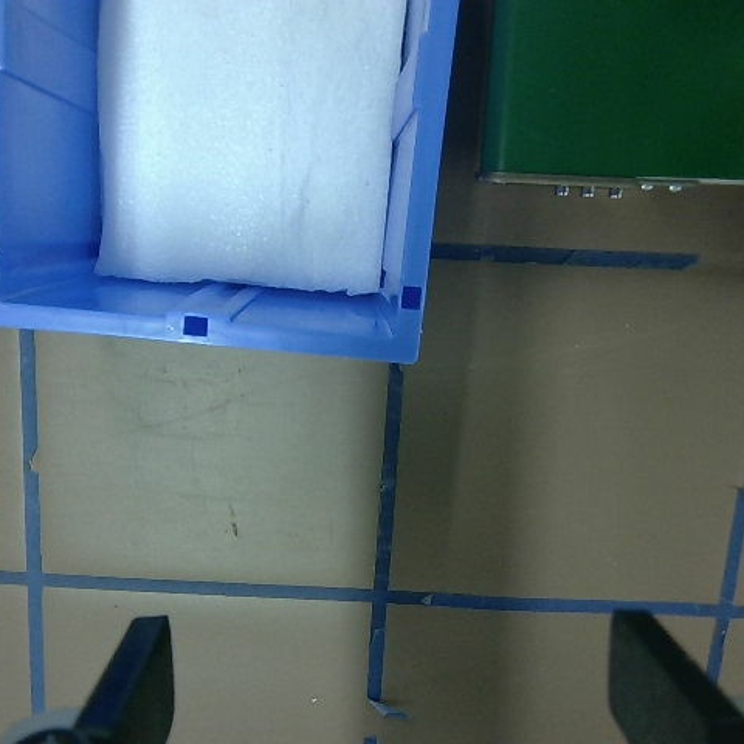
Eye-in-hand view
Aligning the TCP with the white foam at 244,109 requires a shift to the left.
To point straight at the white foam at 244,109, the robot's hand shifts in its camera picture up.
